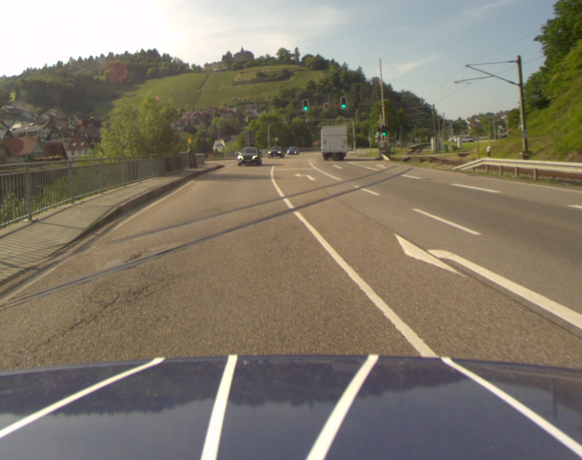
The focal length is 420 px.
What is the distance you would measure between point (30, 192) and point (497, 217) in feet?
34.1

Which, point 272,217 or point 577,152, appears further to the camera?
point 577,152

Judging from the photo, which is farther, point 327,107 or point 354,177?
point 327,107

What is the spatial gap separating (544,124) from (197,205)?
41791 millimetres

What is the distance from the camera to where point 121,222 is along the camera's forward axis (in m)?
9.53

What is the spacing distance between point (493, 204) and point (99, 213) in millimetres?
10417

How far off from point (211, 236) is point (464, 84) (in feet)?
94.1

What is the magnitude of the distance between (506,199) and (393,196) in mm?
3141

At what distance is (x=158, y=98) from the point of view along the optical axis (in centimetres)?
2458

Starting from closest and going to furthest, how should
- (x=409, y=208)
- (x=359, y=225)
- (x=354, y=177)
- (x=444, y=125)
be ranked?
(x=359, y=225), (x=409, y=208), (x=354, y=177), (x=444, y=125)

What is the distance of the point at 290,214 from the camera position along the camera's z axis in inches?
425

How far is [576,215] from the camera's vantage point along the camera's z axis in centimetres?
1037

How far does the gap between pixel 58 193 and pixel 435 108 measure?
63716 mm

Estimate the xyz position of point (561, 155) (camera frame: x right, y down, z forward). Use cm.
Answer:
(1625, -481, 2767)

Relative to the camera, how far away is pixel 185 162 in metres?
27.4

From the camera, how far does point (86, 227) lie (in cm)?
857

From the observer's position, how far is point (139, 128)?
22.2 m

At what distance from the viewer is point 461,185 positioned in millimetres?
18826

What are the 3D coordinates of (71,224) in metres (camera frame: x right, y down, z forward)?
(-4.84, -0.08, 8.67)

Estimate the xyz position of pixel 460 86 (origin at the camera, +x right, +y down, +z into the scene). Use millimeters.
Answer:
(12100, -10518, 30723)

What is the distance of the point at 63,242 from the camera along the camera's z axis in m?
7.42

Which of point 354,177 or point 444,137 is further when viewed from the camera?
point 444,137

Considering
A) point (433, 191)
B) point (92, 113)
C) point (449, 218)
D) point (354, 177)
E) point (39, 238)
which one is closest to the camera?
point (39, 238)
